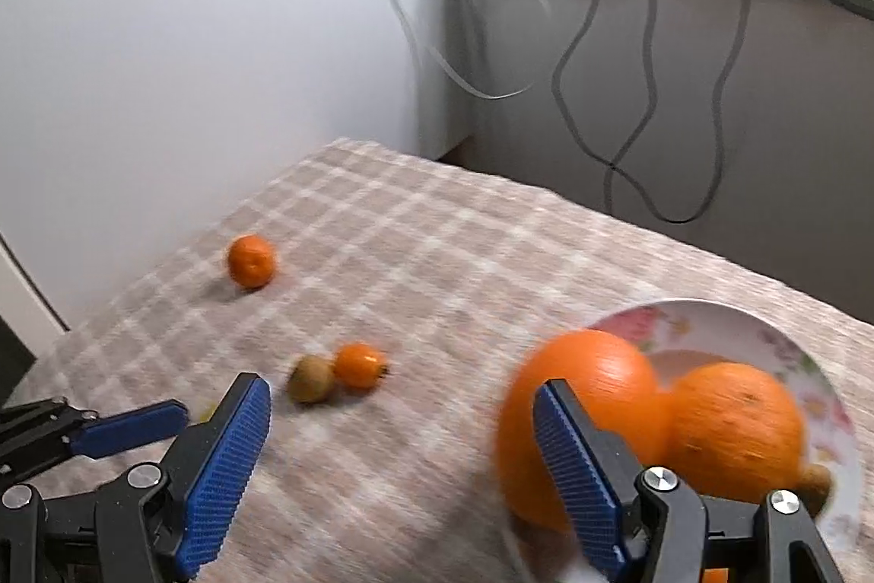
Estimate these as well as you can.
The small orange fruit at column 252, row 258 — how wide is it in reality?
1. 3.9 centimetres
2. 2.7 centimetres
1. 3.9 centimetres
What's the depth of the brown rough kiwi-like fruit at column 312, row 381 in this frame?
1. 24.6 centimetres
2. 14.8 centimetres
1. 24.6 centimetres
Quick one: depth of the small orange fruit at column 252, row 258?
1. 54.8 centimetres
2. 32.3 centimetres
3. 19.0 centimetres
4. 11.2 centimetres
2. 32.3 centimetres
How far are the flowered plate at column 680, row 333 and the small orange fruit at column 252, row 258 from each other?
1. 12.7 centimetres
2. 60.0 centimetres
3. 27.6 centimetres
3. 27.6 centimetres
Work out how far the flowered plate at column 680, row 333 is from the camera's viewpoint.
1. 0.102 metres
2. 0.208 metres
2. 0.208 metres
